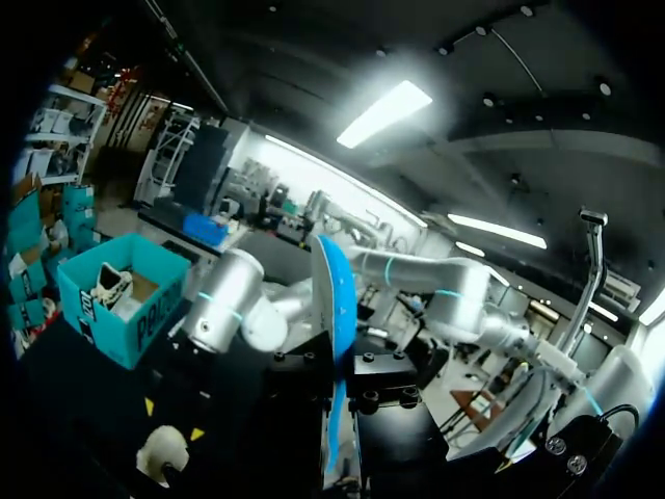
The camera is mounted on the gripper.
Operator: Estimate the distance from the camera to pixel 502,143. I need it in metres. Leave out the unit.
Robot: 1.74
Operator: Estimate the distance from the camera to pixel 189,103. I need it in metres. Leave out the unit.
Robot: 3.68
Operator: Estimate the distance from the camera to pixel 497,104. I need it in metres. Leave out the unit.
Robot: 1.47
Operator: Estimate the distance from the camera to pixel 292,245. I need it in metres. Leave out the unit.
Robot: 2.52
Operator: Estimate the distance from the camera to pixel 355,136. I need it in metres. Leave out the unit.
Robot: 2.73
Operator: Estimate the distance from the camera to pixel 308,100. I need it in metres. Leave out the unit.
Robot: 3.39
